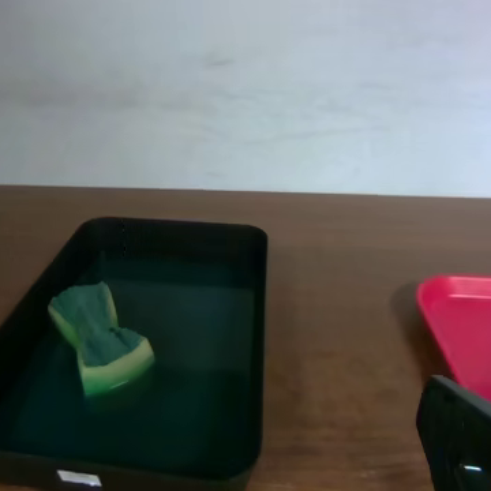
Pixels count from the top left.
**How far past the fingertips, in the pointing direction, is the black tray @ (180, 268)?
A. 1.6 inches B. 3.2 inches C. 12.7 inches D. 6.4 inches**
C. 12.7 inches

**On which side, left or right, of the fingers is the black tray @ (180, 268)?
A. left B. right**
A. left

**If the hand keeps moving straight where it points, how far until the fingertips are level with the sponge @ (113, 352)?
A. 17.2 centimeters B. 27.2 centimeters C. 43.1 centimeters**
A. 17.2 centimeters

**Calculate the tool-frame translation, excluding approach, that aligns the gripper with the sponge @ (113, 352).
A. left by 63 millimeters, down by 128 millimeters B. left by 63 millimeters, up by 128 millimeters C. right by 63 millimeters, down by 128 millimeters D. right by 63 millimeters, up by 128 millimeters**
A. left by 63 millimeters, down by 128 millimeters

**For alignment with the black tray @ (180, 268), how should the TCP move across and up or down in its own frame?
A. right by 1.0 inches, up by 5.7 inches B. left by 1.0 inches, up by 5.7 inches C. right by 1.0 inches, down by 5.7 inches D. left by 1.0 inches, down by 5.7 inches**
D. left by 1.0 inches, down by 5.7 inches

